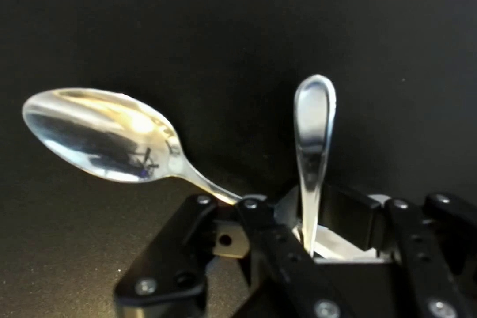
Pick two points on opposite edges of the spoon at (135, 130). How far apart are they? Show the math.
Real size ≈ 3.6 cm
Edge pixels: (125, 182), (141, 102)
Size in pixels = √((141 - 125)² + (182 - 102)²) = 82 px
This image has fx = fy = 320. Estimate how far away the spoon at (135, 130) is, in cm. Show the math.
Distance from the camera = focal length · real size / size in pixels = 320 · 3.6 / 82 = 14.0 cm
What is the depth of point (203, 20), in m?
0.139
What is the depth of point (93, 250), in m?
0.174
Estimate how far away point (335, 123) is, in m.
0.154
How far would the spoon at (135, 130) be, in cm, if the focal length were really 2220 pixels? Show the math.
Distance from the camera = focal length · real size / size in pixels = 2220 · 3.6 / 82 = 97.5 cm
